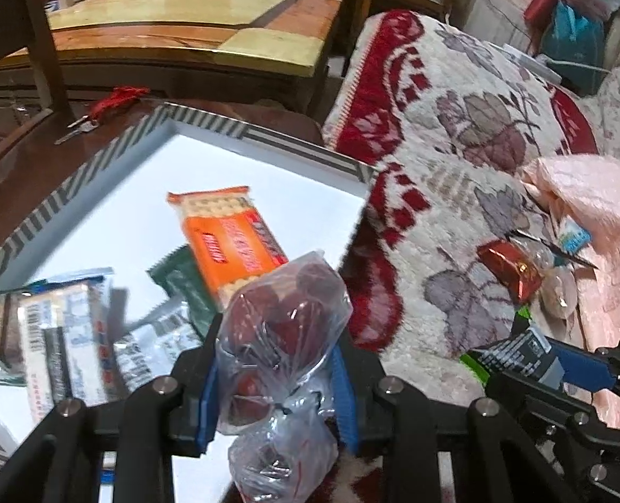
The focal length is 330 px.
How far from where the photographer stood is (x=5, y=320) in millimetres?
141

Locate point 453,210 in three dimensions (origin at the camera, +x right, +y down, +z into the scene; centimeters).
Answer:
(15.6, -4.3, 33.0)

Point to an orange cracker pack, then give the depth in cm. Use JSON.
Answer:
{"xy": [228, 240], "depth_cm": 20.7}

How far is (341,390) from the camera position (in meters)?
0.085

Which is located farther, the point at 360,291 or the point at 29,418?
the point at 360,291

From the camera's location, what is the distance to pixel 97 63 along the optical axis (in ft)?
1.516

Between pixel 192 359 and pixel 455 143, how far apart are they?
475 mm

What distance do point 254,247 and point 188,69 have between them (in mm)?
440

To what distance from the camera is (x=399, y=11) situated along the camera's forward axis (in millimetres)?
491

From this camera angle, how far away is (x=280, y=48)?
478 millimetres

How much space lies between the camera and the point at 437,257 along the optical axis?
0.287 m

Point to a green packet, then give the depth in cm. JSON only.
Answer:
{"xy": [185, 293], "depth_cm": 19.9}

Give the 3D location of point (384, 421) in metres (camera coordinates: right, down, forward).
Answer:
(0.019, 0.042, 0.072)

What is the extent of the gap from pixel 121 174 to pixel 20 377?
0.201m

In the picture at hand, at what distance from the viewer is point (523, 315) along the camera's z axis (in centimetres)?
14.2

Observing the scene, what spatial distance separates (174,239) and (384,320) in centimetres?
17.0

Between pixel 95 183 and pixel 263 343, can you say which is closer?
pixel 263 343

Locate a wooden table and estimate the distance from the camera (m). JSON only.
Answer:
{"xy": [196, 16], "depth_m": 0.559}

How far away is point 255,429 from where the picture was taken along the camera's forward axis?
8.9 centimetres

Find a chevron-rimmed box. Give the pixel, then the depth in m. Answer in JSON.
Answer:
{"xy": [14, 240], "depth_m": 0.170}
